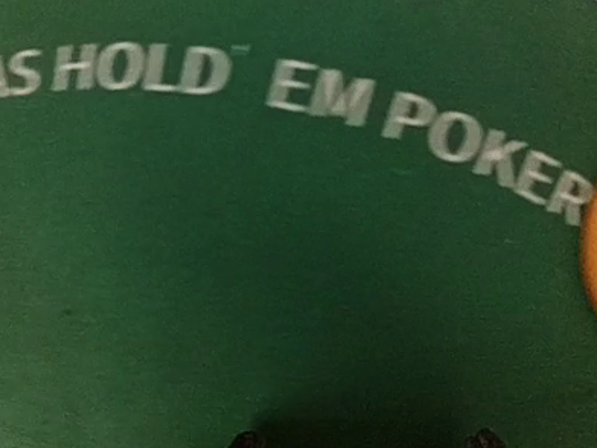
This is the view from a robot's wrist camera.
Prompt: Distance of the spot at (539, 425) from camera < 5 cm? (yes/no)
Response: No.

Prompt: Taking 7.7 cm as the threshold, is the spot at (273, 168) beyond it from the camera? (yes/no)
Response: Yes.

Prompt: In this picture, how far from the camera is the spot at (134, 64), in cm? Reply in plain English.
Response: About 10.0 cm.

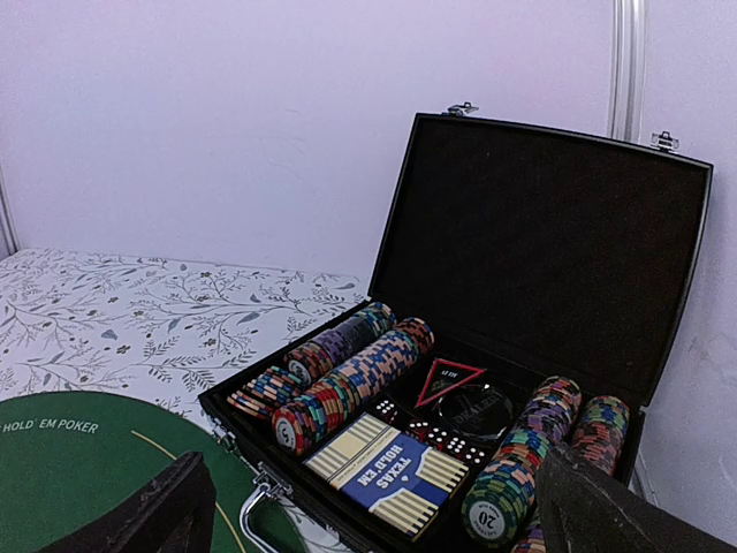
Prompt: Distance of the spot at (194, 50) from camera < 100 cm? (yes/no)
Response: Yes.

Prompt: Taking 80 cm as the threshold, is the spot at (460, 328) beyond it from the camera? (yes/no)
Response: No.

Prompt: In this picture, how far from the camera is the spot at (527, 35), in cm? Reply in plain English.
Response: About 36.6 cm.

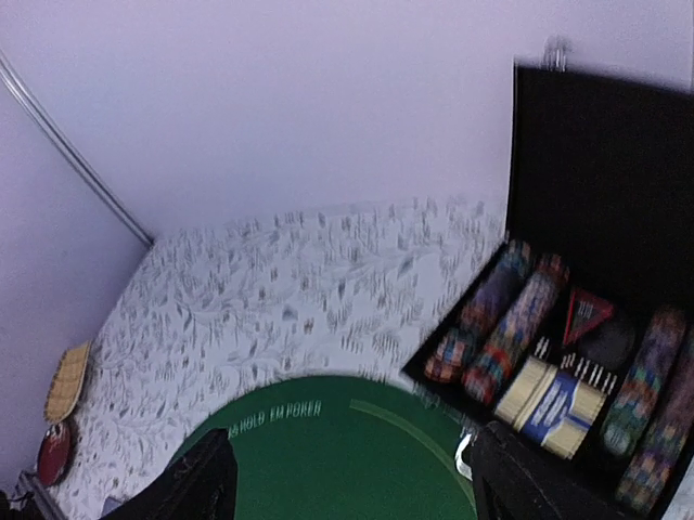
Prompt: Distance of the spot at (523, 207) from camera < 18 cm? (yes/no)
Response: No.

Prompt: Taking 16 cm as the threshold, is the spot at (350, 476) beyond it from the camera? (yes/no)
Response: Yes.

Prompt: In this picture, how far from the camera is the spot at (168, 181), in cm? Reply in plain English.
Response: About 73.5 cm.

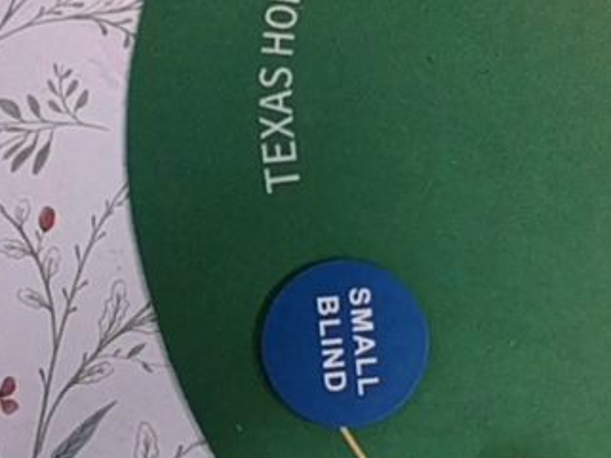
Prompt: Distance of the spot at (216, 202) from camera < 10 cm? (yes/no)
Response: No.

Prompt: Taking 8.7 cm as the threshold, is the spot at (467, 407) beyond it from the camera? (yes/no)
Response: Yes.

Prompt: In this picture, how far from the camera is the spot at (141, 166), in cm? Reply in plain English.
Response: About 19.7 cm.

